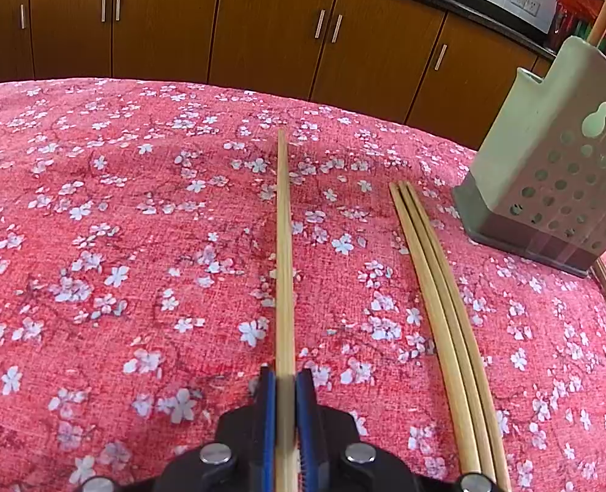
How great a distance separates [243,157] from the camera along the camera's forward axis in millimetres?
219

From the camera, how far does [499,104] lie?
1.281 meters

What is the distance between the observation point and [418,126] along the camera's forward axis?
4.547ft

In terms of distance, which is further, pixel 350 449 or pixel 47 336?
pixel 47 336

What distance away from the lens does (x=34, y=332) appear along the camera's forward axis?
0.365 feet

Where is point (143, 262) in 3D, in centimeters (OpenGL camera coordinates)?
(-6.6, -0.6, -14.7)

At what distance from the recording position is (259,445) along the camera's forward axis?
0.071 meters

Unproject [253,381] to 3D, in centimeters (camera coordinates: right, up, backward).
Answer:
(-1.7, -4.6, -12.3)

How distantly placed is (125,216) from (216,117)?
11.7 centimetres

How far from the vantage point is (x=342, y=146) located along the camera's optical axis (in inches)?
10.09

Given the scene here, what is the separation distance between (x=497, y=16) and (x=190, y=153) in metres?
1.986

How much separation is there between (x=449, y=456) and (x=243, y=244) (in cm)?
12.4

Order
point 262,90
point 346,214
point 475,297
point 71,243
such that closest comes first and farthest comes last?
point 71,243 < point 475,297 < point 346,214 < point 262,90

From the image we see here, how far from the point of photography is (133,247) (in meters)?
0.152

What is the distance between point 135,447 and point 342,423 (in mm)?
65

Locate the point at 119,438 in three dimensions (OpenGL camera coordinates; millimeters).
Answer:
(-57, -59, -95)

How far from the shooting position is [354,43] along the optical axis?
3.811 ft

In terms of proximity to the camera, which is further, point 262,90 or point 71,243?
point 262,90

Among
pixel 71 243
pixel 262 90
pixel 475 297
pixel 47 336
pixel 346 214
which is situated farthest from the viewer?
pixel 262 90

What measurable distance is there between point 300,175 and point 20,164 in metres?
0.170

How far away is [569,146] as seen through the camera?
0.547 ft

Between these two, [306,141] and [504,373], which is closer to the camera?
[504,373]

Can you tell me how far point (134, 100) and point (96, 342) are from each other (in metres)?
0.205
